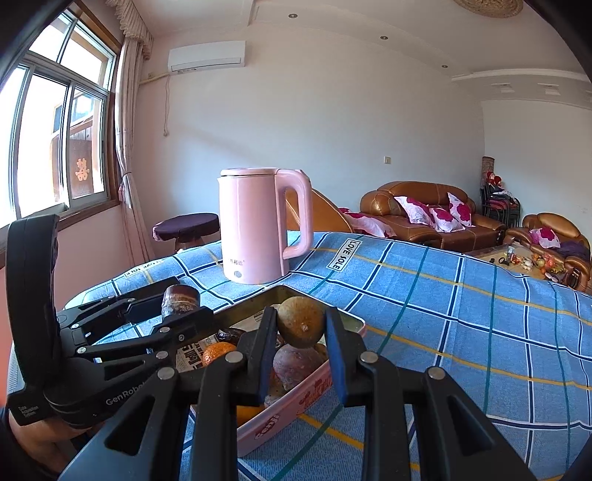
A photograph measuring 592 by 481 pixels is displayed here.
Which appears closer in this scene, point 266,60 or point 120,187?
point 120,187

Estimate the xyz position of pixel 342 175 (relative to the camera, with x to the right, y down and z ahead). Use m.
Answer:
(0.503, -0.897, 2.448)

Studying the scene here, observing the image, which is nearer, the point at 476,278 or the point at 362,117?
the point at 476,278

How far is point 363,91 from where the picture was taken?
2139 mm

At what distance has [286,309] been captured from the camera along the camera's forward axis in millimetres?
115

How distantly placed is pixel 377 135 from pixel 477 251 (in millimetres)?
1840

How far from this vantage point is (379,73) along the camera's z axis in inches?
82.00

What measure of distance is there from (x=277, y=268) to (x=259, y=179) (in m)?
0.17

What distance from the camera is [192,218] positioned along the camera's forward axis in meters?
1.91

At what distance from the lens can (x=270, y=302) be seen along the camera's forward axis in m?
0.33

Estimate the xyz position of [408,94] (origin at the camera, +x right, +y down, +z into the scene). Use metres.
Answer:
(1.502, -2.194, 2.265)

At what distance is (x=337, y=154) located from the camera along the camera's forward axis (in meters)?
2.35

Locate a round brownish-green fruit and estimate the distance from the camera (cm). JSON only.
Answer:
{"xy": [300, 322], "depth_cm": 11.0}

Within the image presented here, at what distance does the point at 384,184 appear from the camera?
2.61 metres

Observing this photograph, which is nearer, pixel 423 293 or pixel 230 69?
pixel 423 293

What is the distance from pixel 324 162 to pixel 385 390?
253.0cm

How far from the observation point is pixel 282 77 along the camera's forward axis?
1.88m
